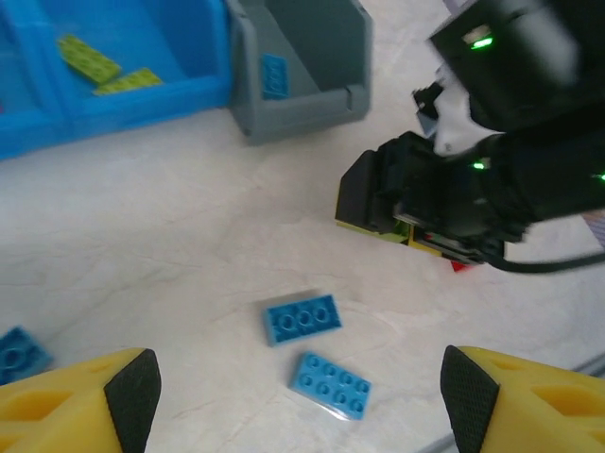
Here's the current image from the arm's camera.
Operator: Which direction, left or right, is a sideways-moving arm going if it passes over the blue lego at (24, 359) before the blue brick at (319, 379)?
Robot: right
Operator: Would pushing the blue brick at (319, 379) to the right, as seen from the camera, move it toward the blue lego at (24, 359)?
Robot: no
